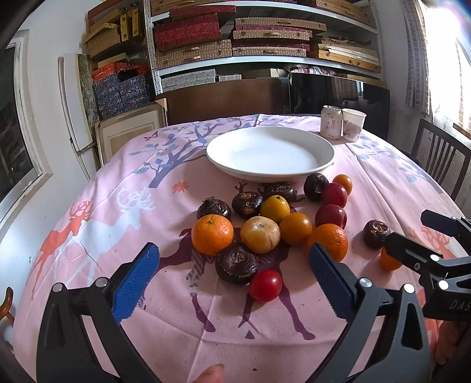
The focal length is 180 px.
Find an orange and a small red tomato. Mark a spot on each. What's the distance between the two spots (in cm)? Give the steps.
Orange: pixel (213, 232), depth: about 17.8 cm
Small red tomato: pixel (265, 286), depth: about 13.6 cm
Gap in the image plane: about 6.1 cm
Depth gap = 17.8 - 13.6 = 4.2 cm
Distance = sqrt(gap in the image plane^2 + depth gap^2) = sqrt(6.1^2 + 4.2^2) = 7.4 cm
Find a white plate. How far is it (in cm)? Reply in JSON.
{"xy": [257, 153], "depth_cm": 37.7}
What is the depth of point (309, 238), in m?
0.164
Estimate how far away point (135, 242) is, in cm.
21.5
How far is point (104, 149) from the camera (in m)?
1.153
